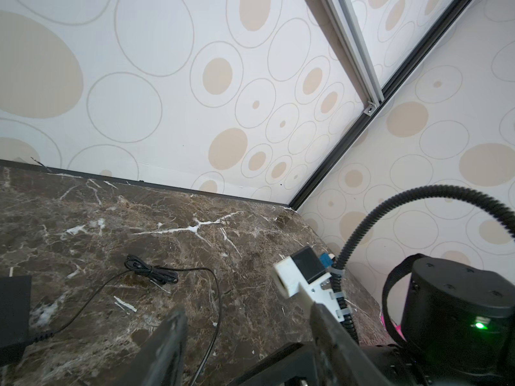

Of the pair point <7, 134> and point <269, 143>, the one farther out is point <269, 143>.
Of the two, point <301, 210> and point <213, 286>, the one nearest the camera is point <213, 286>.
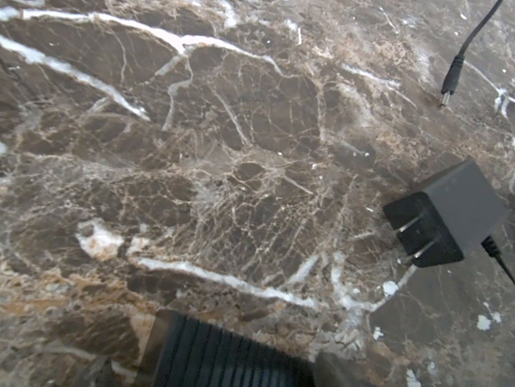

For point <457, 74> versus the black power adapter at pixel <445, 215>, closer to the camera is the black power adapter at pixel <445, 215>.
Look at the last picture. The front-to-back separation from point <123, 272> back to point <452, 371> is 56 mm.
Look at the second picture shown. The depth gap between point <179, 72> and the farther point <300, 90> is 34 mm.
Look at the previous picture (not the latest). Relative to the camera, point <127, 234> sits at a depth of 275 mm.
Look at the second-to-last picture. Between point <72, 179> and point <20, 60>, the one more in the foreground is point <20, 60>.
